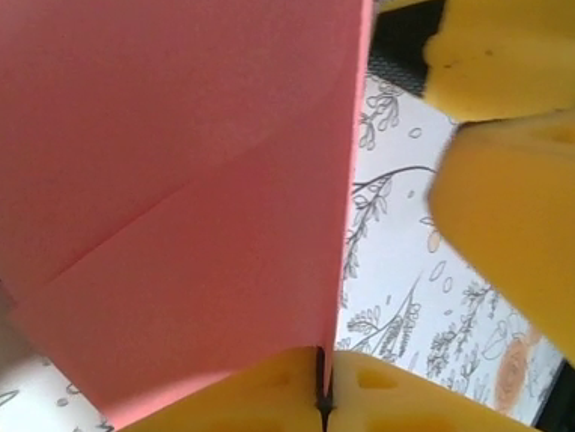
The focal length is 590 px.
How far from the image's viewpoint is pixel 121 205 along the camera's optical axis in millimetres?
101

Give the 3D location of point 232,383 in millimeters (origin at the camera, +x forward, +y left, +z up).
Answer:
(81, 7, -22)

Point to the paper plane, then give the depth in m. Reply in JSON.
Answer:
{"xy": [127, 74], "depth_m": 0.095}

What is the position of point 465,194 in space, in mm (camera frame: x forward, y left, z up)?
(77, -24, 3)

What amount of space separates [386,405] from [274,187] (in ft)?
0.14

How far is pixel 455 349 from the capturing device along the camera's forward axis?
0.760ft

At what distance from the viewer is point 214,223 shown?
0.336 feet

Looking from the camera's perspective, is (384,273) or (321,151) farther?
(384,273)

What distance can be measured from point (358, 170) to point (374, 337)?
5.5 centimetres

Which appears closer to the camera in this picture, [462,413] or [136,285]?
[462,413]

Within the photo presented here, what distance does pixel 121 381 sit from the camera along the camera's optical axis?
110 mm

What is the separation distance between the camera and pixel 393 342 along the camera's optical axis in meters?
0.19

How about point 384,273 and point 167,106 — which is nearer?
point 167,106

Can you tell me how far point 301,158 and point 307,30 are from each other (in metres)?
0.02

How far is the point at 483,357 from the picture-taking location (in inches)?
10.08

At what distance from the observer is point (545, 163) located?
0.222 ft

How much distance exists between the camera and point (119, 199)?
101 mm

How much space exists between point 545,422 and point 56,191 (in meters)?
0.33
